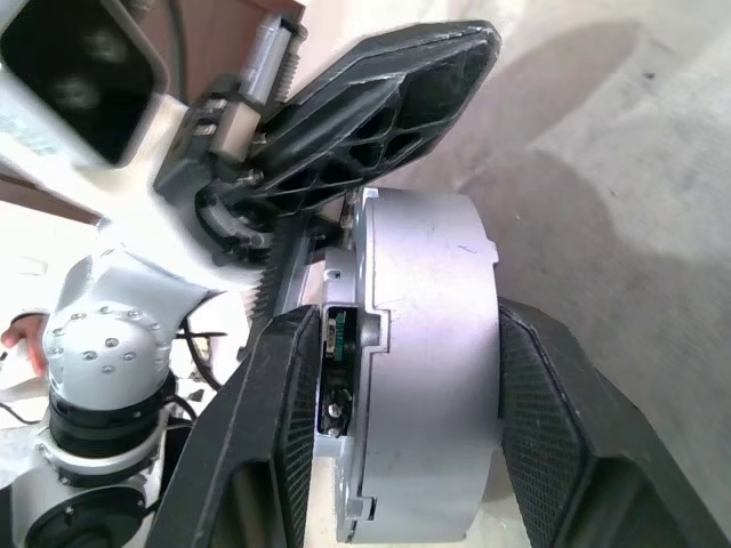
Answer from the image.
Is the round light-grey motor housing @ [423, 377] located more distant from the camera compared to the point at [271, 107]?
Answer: No
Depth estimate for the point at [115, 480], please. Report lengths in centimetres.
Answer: 23.7 cm
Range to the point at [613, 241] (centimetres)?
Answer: 10.5 cm
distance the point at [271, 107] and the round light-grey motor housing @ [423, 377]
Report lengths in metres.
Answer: 0.083 m
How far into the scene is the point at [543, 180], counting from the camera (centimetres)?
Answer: 13.0 cm
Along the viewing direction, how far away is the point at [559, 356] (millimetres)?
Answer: 69 mm
